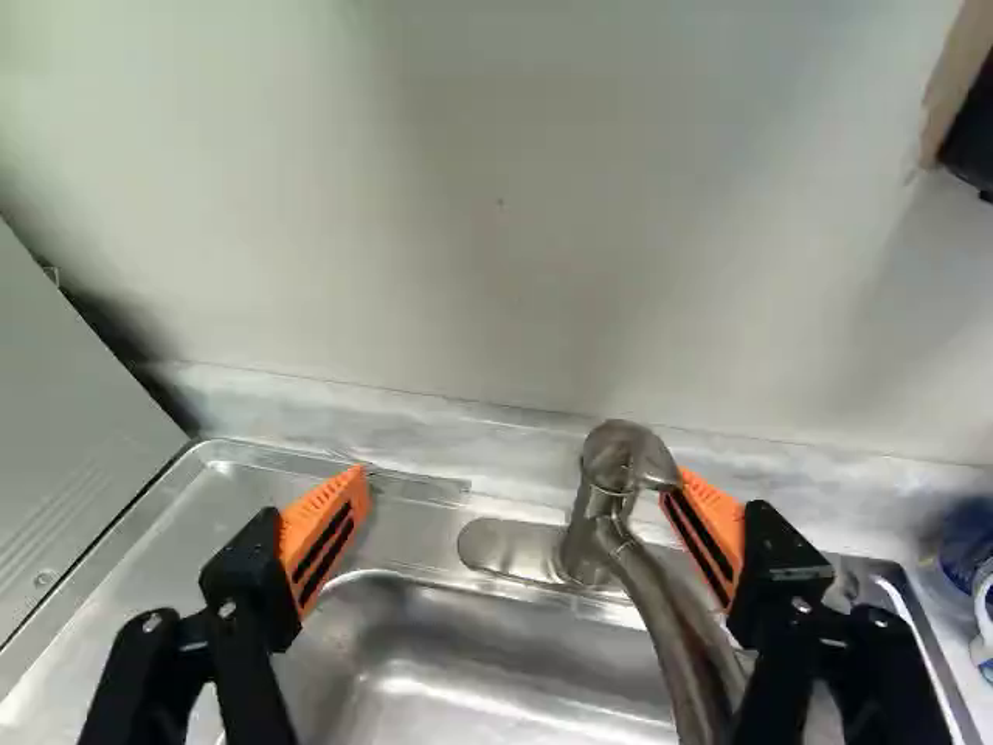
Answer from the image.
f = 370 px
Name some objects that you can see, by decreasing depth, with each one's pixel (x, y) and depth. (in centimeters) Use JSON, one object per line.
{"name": "stainless steel sink", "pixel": [408, 641], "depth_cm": 43.6}
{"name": "metal faucet", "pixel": [705, 679], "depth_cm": 14.4}

